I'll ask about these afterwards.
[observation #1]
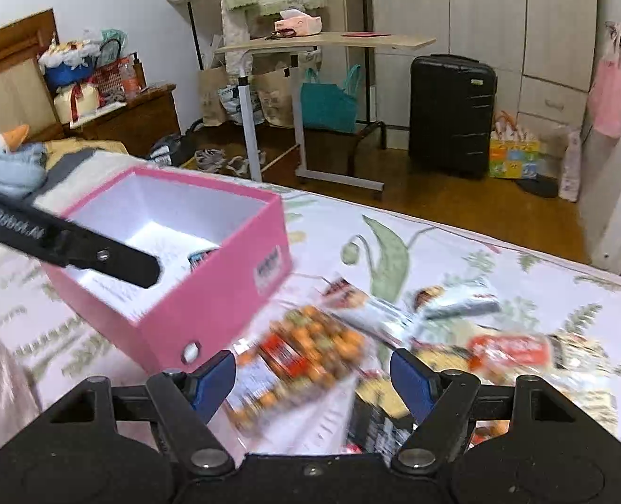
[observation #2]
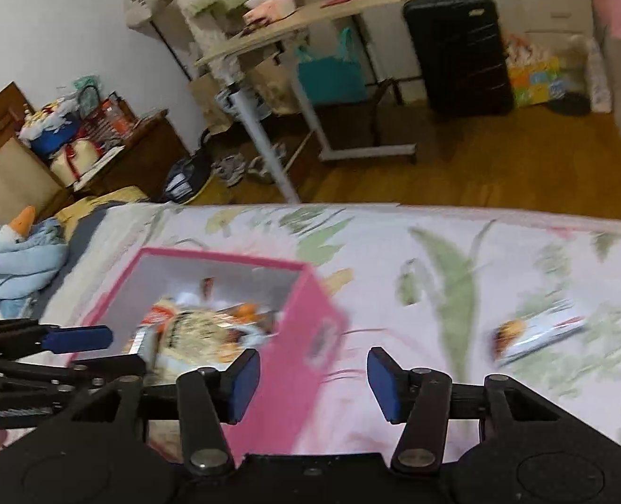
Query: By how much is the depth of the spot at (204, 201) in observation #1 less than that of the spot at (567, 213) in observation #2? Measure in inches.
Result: 16
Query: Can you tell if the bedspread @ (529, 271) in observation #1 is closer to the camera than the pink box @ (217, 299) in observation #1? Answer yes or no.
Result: No
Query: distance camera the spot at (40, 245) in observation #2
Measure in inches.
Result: 32
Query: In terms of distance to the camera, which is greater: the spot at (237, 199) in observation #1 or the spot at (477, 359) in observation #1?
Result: spot at (237, 199) in observation #1
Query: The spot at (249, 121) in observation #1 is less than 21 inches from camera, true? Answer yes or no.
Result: No
